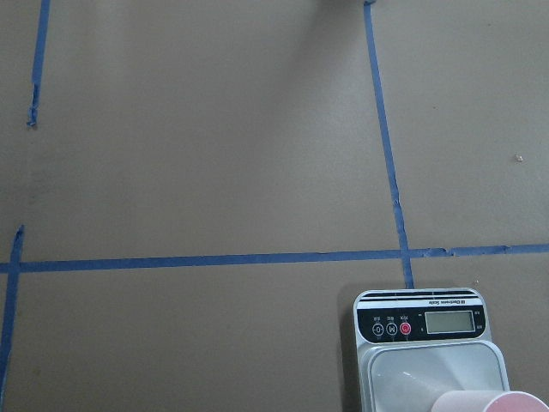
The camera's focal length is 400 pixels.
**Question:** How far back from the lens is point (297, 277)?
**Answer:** The distance between the lens and point (297, 277) is 42.2 centimeters.

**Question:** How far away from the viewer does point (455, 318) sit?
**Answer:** The distance from the camera to point (455, 318) comes out to 41.7 centimeters.

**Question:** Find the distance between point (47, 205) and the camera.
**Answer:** The distance from the camera to point (47, 205) comes out to 40.1 centimeters.

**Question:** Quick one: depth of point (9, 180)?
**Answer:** The distance from the camera to point (9, 180) is 40.1 centimeters.

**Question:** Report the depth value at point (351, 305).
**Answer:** The distance from the camera to point (351, 305) comes out to 42.3 centimeters.

